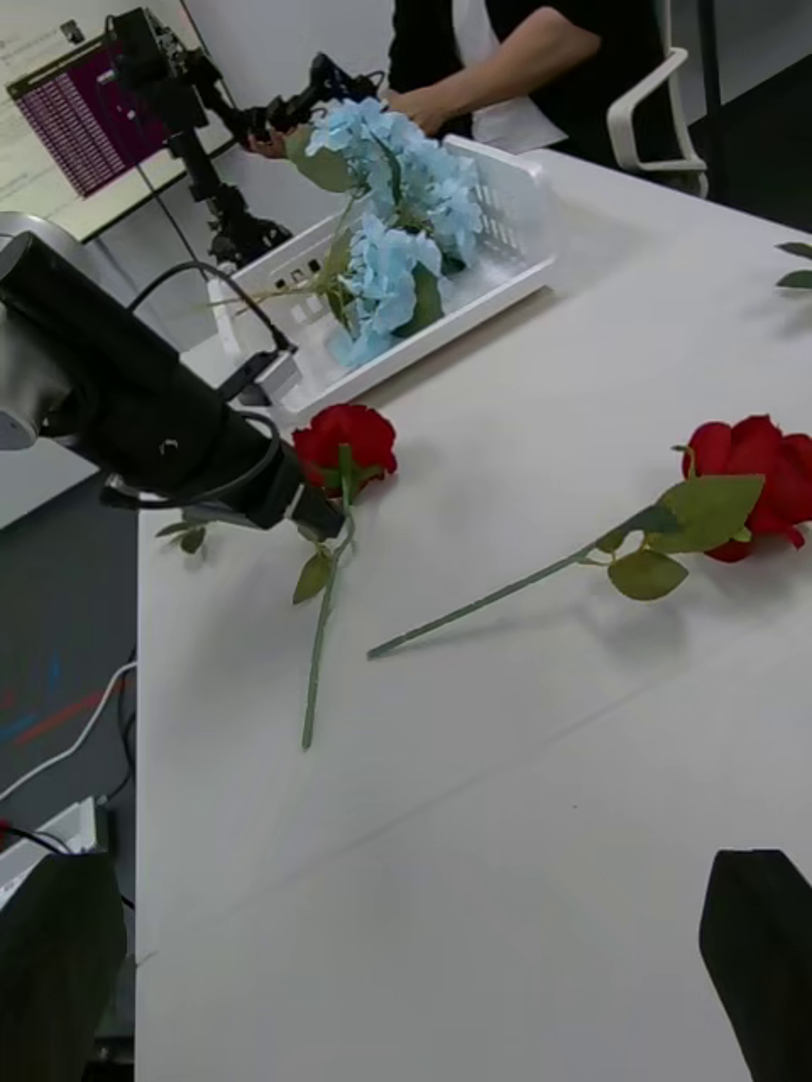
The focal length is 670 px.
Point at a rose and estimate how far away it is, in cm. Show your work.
Location: (371, 442)
Endpoints: (325, 409), (367, 482)
Size in the image = sqrt((367 - 325)^2 + (482 - 409)^2) = 84 px
Physical size: about 7.6 cm
Distance = focal length * physical size / size in the image = 670 * 7.6 / 84 = 60.6 cm
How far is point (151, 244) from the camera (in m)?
2.15
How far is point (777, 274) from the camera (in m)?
0.58
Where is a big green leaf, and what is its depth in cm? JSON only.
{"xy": [329, 171], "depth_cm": 85.1}
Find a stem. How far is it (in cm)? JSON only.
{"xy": [582, 553], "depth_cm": 44.1}
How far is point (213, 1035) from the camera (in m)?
0.36
